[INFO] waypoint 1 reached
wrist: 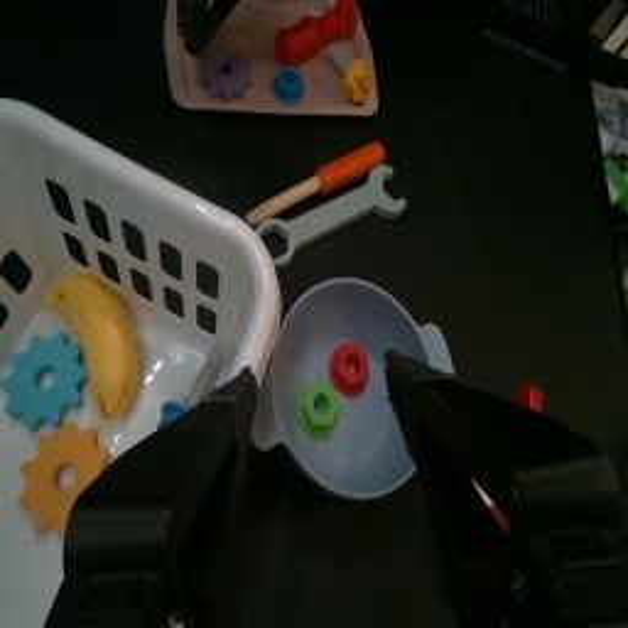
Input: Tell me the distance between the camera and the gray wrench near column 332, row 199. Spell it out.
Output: fourteen inches
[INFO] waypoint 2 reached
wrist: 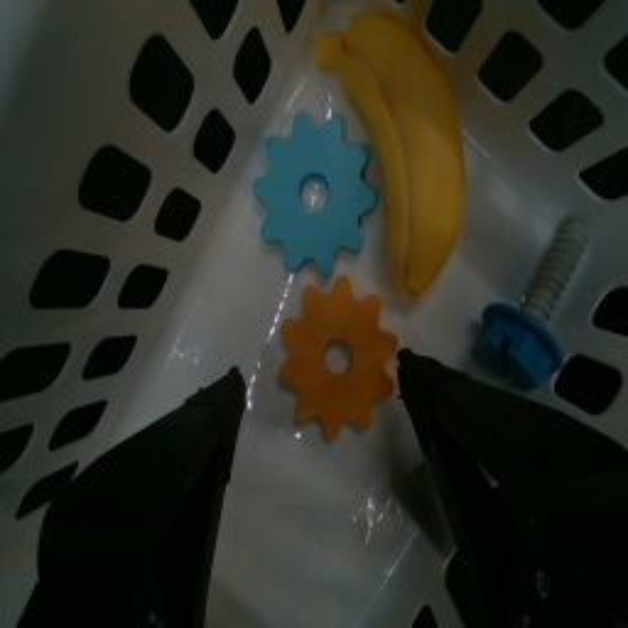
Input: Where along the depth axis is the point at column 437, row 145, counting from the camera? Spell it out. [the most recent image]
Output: six inches
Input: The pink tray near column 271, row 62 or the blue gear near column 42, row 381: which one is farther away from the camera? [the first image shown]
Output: the pink tray
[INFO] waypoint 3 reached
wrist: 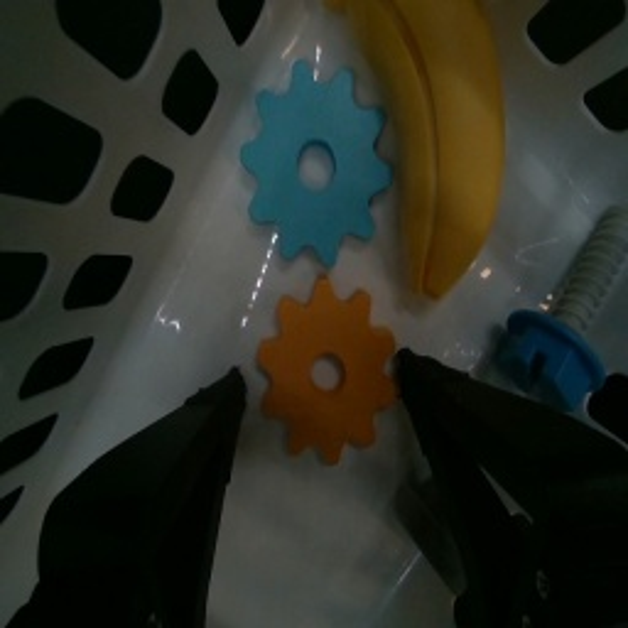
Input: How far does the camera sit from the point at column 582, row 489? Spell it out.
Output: three inches
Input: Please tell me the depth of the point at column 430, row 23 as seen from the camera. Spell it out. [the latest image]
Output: four inches
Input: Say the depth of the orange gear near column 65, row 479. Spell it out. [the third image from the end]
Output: ten inches
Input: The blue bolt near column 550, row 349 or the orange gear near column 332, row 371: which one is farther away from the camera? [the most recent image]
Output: the orange gear
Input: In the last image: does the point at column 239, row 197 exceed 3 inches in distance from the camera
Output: yes
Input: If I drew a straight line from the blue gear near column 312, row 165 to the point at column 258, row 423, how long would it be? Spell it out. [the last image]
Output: three inches
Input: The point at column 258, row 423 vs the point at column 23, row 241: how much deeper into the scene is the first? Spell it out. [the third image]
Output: three inches
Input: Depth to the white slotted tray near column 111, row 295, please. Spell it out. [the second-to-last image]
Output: five inches
